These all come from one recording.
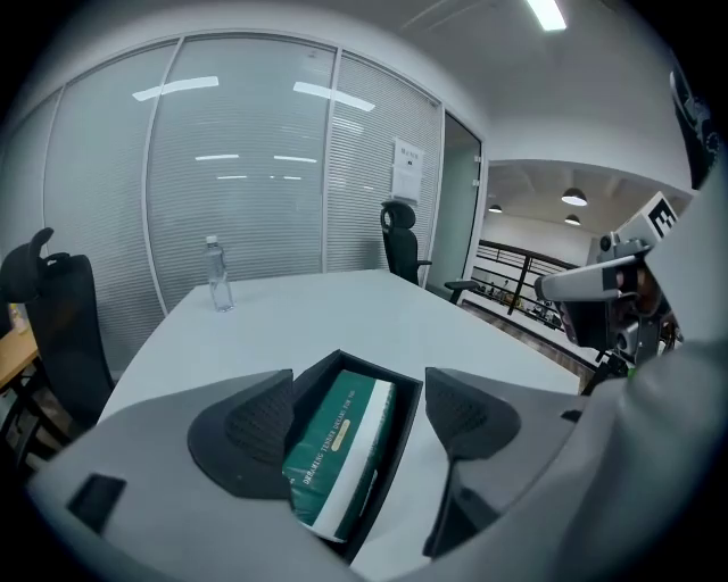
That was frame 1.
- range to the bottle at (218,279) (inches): 17
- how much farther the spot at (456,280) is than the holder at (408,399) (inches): 84
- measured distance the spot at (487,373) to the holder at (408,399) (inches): 10
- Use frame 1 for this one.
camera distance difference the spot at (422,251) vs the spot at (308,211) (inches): 25
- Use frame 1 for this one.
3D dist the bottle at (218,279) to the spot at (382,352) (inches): 20
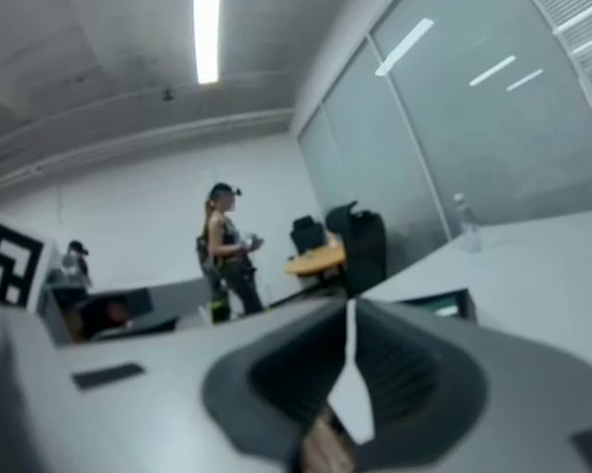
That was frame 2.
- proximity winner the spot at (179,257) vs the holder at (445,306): holder at (445,306)
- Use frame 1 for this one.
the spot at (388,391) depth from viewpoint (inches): 7
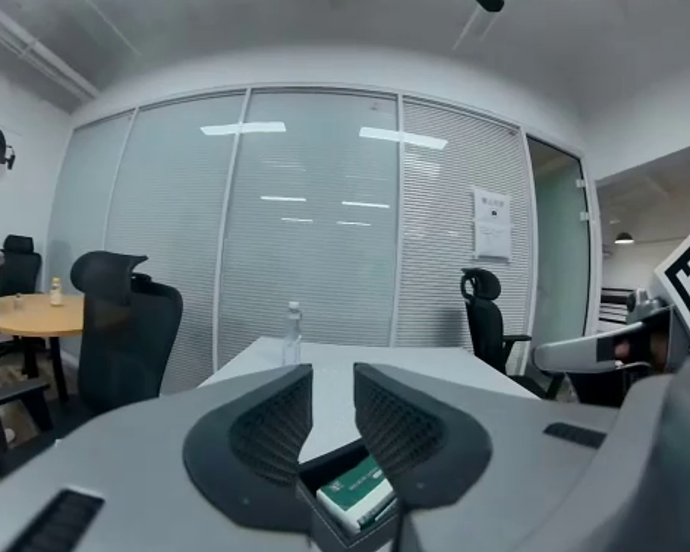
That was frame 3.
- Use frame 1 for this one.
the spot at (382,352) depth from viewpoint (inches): 14
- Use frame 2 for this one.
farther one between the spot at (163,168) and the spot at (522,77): spot at (163,168)
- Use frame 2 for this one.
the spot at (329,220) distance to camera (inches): 51
